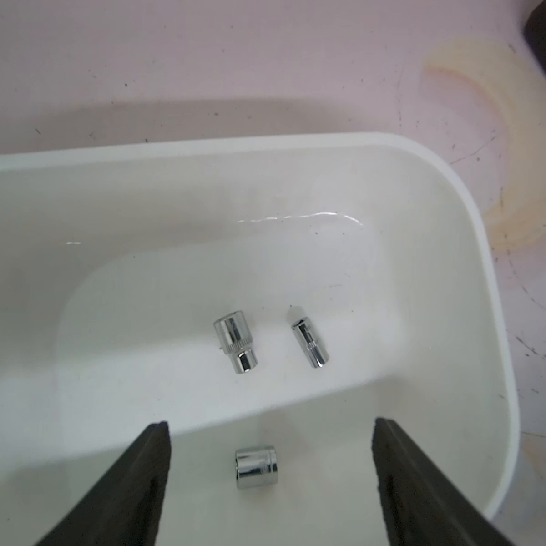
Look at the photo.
1. Sideways move to line up with the white rounded-rectangular plastic storage box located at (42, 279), please. I need it in mm.
112 mm left
2. How far ahead along the tool axis is the white rounded-rectangular plastic storage box from the TCP? I need it in mm.
69 mm
